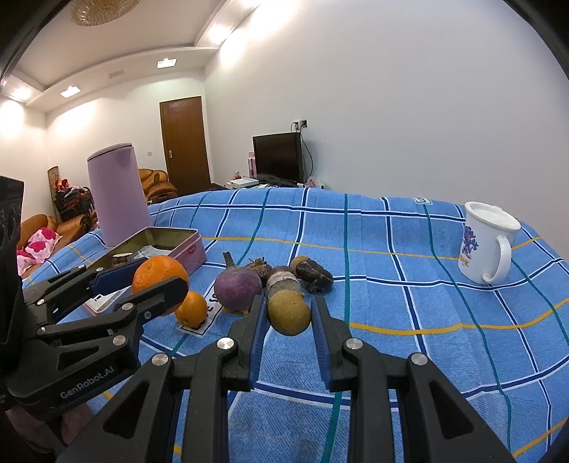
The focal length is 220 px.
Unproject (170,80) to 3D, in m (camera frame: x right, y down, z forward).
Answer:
(-2.308, -3.263, 2.924)

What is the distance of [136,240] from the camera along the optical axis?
0.333 metres

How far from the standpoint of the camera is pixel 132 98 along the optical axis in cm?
264.2

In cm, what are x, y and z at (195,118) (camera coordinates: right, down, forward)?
(-185.3, -255.9, 357.0)

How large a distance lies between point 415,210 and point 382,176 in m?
1.086

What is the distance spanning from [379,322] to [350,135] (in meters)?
1.477

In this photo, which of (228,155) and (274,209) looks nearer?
(274,209)

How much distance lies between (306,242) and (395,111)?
120.1cm

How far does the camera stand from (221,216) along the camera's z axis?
1.381 feet

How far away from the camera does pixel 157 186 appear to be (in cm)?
304.8

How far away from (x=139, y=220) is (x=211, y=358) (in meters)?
0.461

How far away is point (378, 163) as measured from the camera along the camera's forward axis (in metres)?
1.257

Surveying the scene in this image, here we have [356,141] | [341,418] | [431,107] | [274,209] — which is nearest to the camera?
[341,418]

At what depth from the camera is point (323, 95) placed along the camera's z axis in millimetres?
1386

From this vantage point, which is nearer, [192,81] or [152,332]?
[152,332]

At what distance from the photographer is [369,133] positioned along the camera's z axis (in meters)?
1.223

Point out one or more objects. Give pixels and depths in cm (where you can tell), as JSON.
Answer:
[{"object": "small brownish-yellow round fruit", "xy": [288, 312], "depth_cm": 11.0}, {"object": "purple turnip-like root", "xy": [237, 289], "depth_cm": 20.8}, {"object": "white mug", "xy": [487, 242]}]

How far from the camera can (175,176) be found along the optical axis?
149.02 inches
